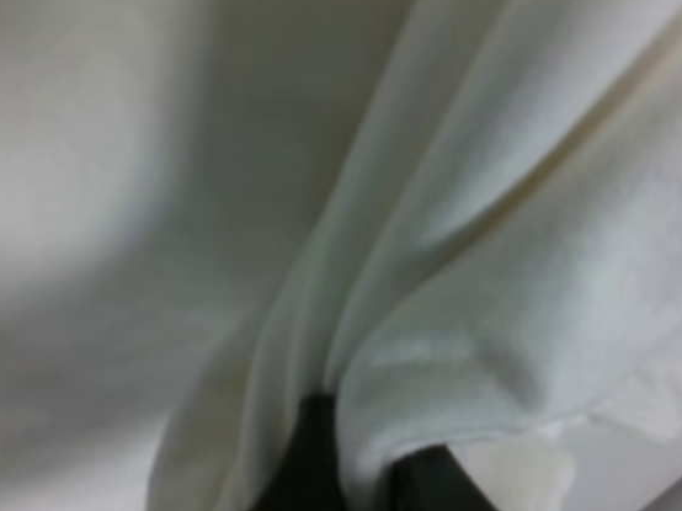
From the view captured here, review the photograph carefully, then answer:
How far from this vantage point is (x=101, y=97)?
0.087 meters

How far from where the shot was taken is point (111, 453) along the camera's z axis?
13.1cm

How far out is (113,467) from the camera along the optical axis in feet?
0.437

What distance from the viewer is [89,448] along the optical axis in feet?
0.358

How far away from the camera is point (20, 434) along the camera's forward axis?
0.118 metres
